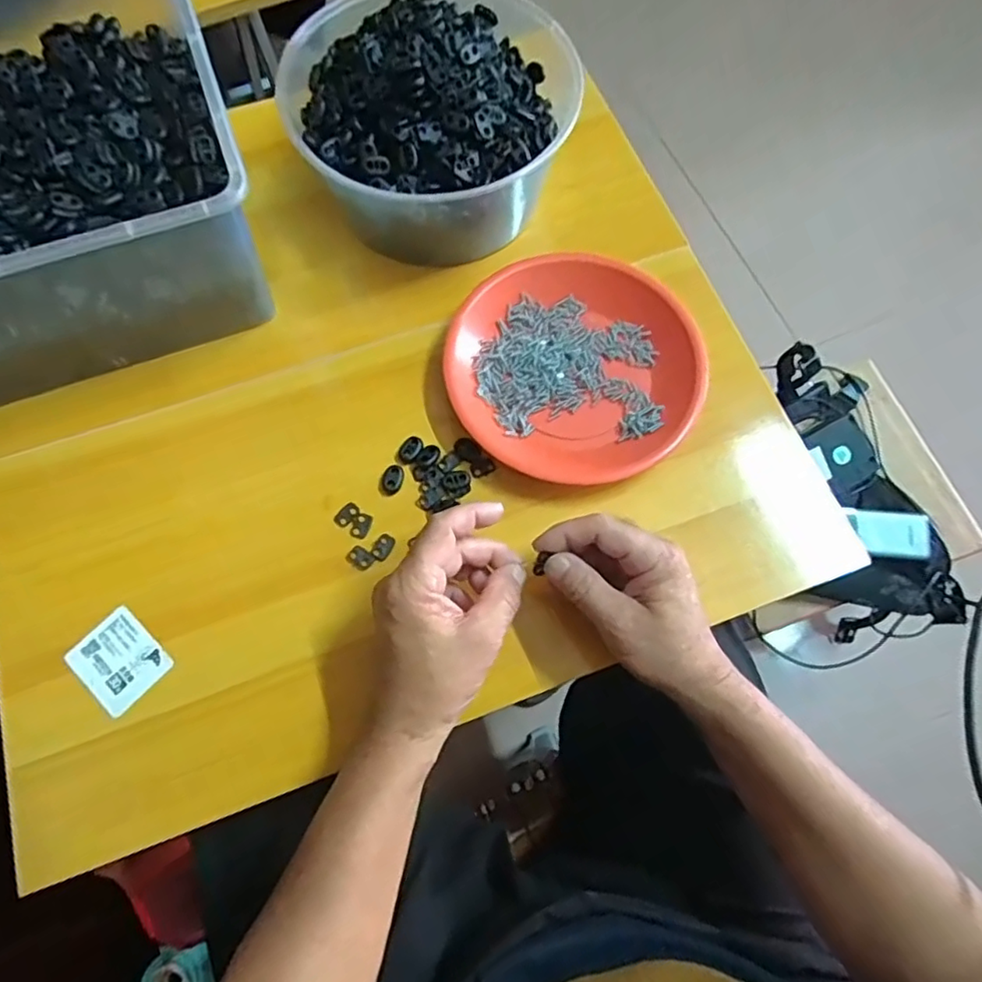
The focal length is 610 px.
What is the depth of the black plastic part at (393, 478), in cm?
45.2
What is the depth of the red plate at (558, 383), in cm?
46.8
